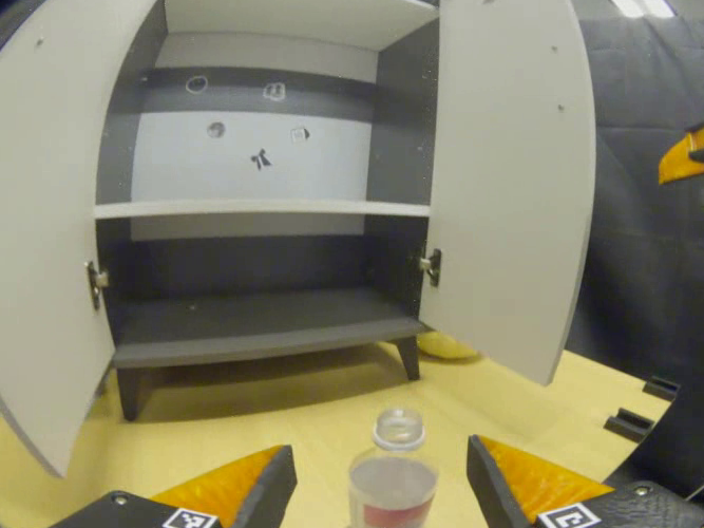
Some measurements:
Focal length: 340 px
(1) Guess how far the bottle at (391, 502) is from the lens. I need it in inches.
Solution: 5.5 inches
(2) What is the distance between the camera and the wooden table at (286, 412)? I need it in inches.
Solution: 16.0 inches
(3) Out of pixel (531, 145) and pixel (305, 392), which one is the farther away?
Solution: pixel (305, 392)
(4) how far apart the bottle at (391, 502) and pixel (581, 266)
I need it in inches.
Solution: 11.4 inches
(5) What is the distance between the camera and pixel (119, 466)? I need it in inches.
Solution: 9.7 inches
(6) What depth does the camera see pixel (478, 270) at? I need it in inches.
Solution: 16.1 inches
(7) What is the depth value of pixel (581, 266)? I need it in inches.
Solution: 11.0 inches
